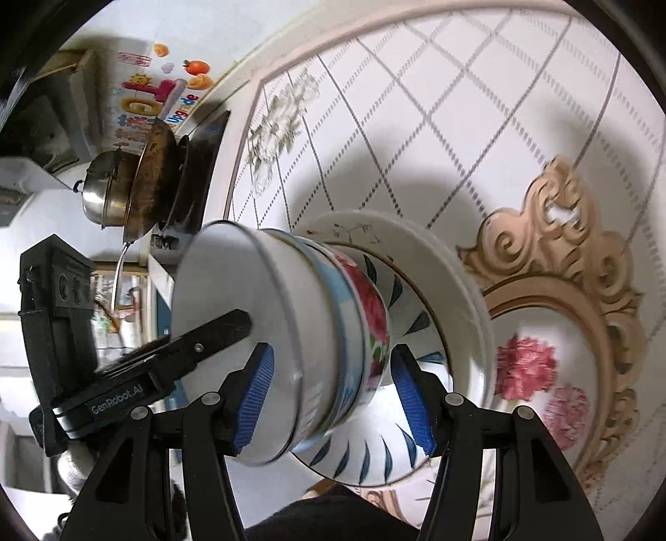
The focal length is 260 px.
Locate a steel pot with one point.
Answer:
[104, 196]

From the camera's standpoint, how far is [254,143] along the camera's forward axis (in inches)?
13.02

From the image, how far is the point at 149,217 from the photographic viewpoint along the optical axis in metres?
0.417

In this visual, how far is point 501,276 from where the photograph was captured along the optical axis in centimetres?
13.2

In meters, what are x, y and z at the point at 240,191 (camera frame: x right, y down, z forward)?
(-0.133, -0.133, 0.344)

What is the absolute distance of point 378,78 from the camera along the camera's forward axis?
18.8 centimetres

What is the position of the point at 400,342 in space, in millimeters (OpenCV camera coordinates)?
(43, 38, 152)

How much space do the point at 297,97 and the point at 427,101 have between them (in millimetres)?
189

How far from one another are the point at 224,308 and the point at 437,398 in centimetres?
12.7

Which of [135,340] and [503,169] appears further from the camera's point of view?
[135,340]

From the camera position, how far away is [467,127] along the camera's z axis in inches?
5.53

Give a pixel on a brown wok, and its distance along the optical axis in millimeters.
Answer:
(150, 175), 360 millimeters

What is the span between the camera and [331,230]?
17.0 cm

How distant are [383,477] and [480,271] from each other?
148mm

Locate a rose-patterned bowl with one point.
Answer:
(371,308)

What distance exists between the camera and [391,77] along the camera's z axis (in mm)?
180

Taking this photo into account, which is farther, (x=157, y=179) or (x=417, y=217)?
(x=157, y=179)

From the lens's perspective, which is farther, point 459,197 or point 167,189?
point 167,189

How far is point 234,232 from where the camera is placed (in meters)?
0.104

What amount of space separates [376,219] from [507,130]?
0.116 metres
